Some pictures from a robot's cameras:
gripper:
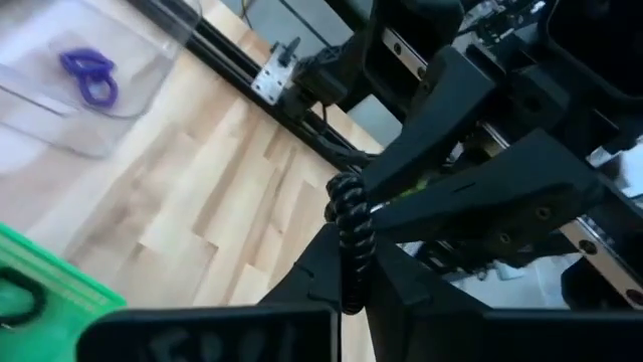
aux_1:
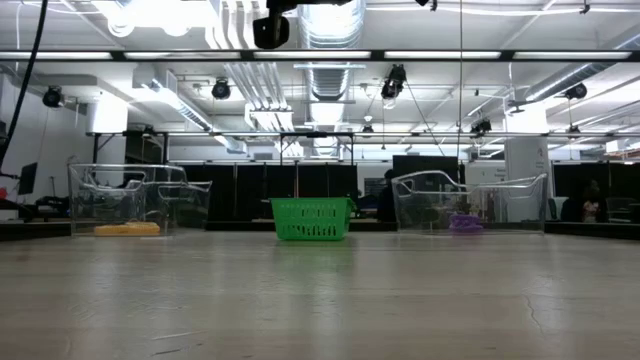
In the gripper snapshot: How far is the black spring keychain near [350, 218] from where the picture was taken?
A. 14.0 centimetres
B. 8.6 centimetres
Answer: B.
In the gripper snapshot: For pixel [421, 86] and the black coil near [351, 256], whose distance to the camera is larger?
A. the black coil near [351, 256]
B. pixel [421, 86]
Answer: B.
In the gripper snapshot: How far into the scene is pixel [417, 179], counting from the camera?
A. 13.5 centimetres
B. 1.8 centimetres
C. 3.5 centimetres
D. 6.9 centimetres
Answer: A.
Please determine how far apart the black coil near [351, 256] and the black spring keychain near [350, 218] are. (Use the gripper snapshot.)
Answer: 1.0 centimetres
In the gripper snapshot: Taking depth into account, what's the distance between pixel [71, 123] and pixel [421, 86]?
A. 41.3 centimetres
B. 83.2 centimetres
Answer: A.
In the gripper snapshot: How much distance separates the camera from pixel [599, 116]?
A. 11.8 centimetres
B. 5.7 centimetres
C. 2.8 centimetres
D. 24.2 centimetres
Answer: A.
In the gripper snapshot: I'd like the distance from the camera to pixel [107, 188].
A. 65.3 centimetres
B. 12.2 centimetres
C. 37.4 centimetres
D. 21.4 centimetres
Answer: C.
